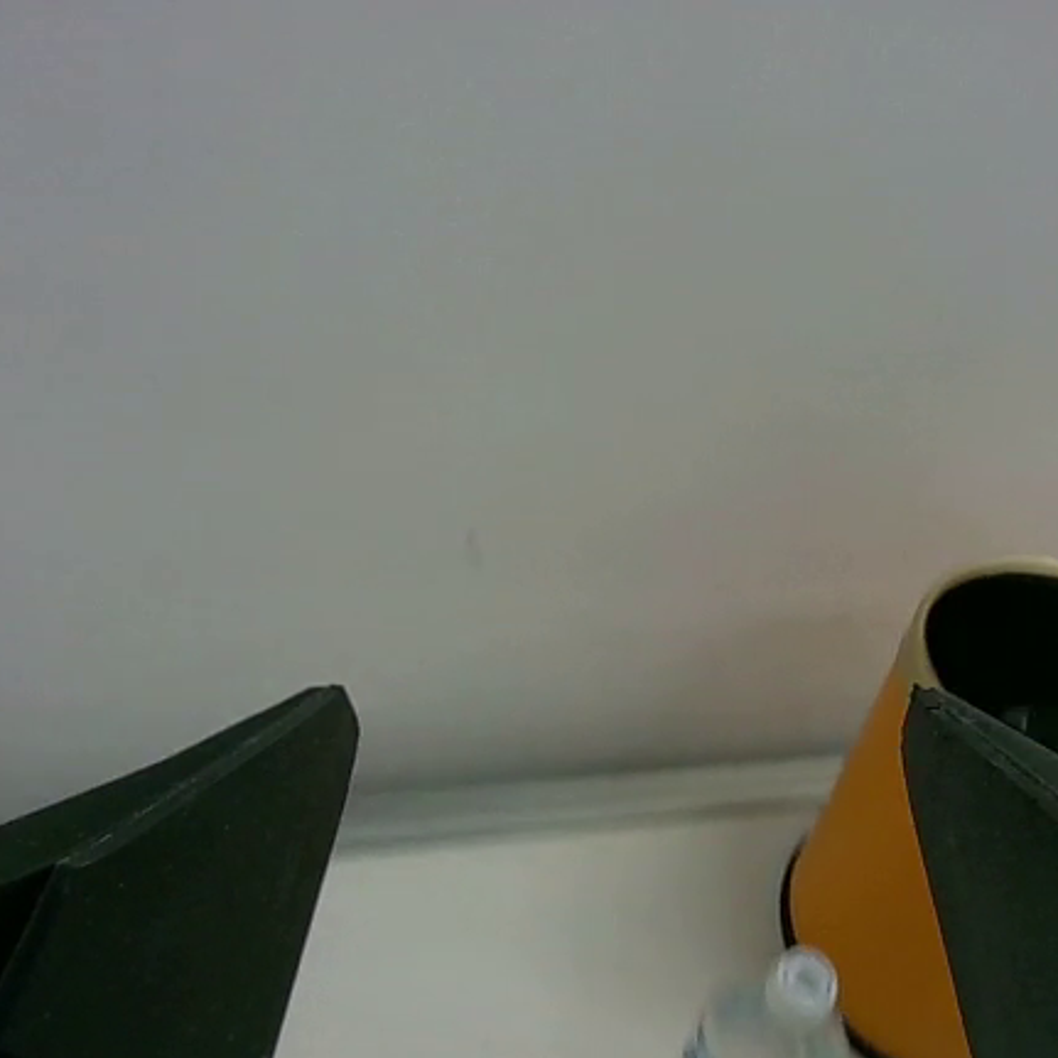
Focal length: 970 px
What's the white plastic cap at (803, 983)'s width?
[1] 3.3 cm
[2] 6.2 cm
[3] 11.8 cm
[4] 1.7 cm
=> 1
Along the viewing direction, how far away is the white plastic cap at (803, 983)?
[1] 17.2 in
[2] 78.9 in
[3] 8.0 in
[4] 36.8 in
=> 1
